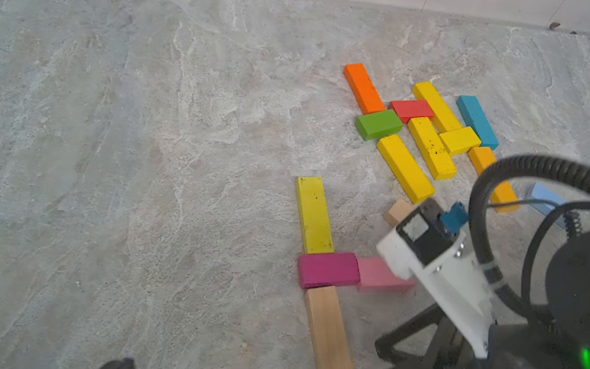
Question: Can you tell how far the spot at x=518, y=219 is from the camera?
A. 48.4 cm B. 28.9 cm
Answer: A

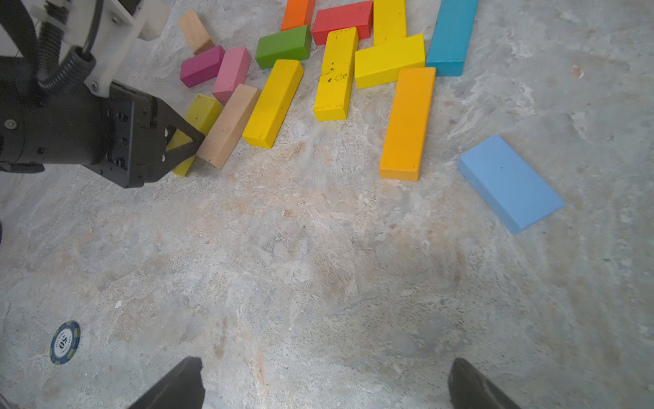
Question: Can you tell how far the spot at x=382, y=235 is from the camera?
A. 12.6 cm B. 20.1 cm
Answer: B

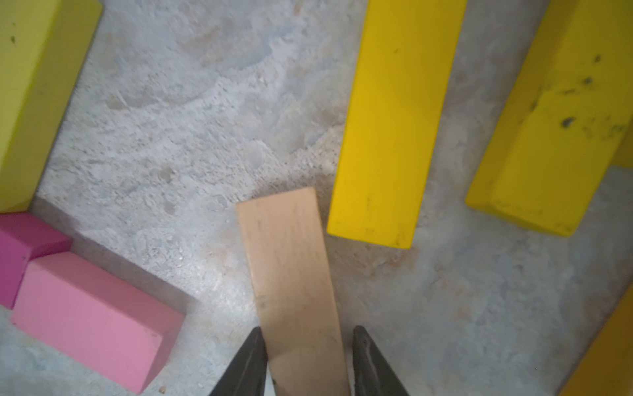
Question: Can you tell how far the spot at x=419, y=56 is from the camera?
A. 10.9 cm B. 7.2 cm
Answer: B

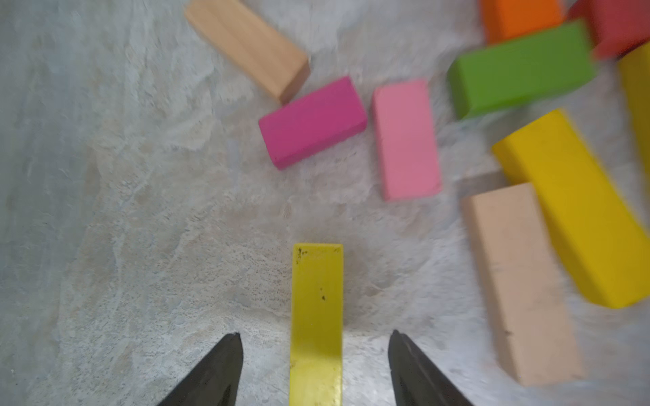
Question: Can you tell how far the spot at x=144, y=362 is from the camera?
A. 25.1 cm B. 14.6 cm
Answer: B

